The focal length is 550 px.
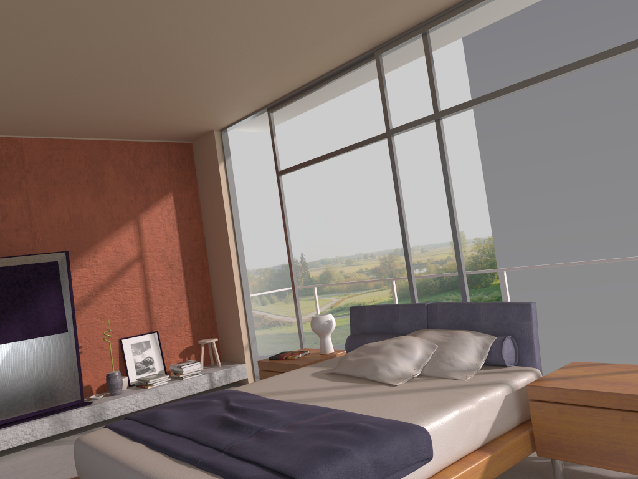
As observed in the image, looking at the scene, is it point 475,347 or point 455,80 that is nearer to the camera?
point 475,347

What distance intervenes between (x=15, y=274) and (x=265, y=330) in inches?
729

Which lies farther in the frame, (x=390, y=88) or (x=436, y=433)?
(x=390, y=88)

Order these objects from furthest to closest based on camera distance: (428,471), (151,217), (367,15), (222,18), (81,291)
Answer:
(151,217) > (81,291) > (367,15) > (222,18) > (428,471)

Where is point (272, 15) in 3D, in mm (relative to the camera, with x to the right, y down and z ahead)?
(-330, -1590, 3923)

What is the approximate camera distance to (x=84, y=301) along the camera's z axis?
6.15 m

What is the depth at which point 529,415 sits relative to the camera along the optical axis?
3165 millimetres

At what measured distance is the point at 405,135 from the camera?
78.5 ft

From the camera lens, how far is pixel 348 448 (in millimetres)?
2311

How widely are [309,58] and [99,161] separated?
3013 mm

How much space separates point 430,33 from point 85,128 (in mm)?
3744

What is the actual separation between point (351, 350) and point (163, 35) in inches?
109

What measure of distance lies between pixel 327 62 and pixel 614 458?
12.5 ft

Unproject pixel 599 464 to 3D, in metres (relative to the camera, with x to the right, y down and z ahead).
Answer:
(1.39, 1.11, 2.74)

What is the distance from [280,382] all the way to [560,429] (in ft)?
6.17

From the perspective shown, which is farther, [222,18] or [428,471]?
[222,18]

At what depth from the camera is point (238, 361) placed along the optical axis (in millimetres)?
6825

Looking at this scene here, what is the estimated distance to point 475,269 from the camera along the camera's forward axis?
23755 mm

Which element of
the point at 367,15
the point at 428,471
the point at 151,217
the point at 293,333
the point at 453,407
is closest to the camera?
the point at 428,471

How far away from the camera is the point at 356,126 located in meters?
23.9

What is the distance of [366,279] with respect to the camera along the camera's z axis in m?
23.7

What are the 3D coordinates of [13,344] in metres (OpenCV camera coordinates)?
(-2.91, 1.00, 5.26)

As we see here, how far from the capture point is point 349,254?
2371cm
